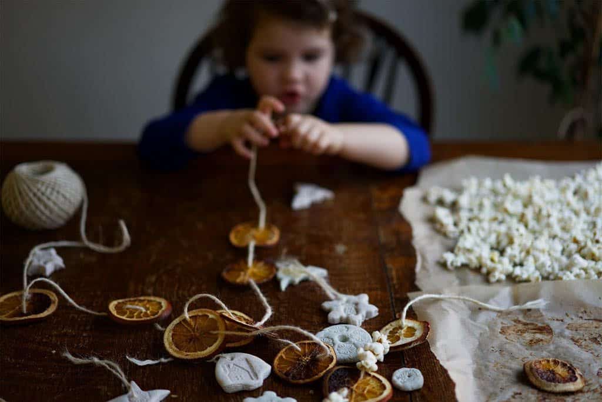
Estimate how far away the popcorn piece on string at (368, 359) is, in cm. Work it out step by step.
Edge pixels: (367, 350), (367, 372)
Real size ≈ 2.2 cm
Size in the image = 372 - 350 = 22 px
Focal length ≈ 580 px
Depth = focal length * real size / size in the image = 580 * 2.2 / 22 = 58.0 cm
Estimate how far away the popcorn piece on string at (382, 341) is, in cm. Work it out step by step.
Edge pixels: (372, 332), (389, 351)
Real size ≈ 2.7 cm
Size in the image = sqrt((389 - 372)^2 + (351 - 332)^2) = 25 px
Depth = focal length * real size / size in the image = 580 * 2.7 / 25 = 62.6 cm
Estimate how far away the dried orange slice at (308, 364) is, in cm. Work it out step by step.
Edge pixels: (273, 371), (334, 352)
Real size ≈ 6.7 cm
Size in the image = sqrt((334 - 273)^2 + (371 - 352)^2) = 64 px
Depth = focal length * real size / size in the image = 580 * 6.7 / 64 = 60.7 cm
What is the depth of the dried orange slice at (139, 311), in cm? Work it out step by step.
Edge pixels: (108, 311), (171, 307)
Real size ≈ 7.4 cm
Size in the image = sqrt((171 - 108)^2 + (311 - 307)^2) = 63 px
Depth = focal length * real size / size in the image = 580 * 7.4 / 63 = 68.1 cm
